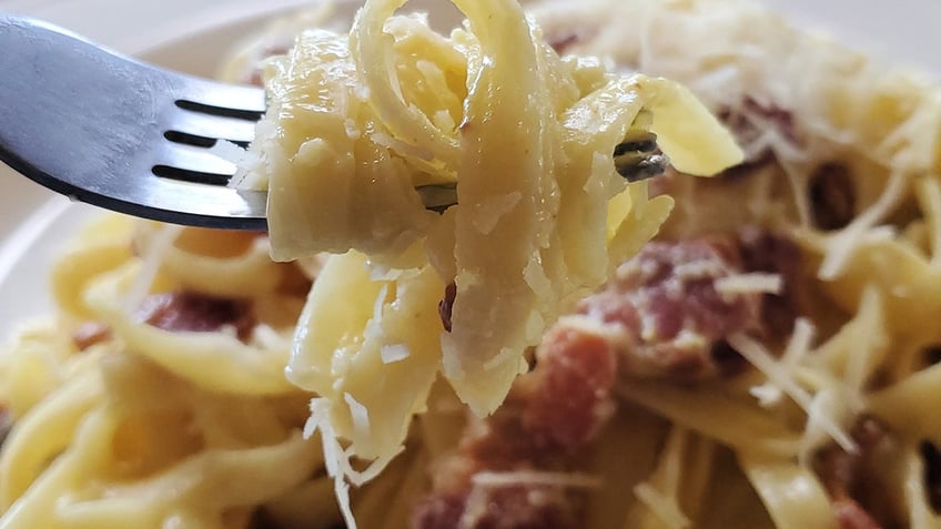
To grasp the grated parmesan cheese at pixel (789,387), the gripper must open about 2 mm.
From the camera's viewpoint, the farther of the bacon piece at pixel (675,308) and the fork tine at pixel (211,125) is the bacon piece.
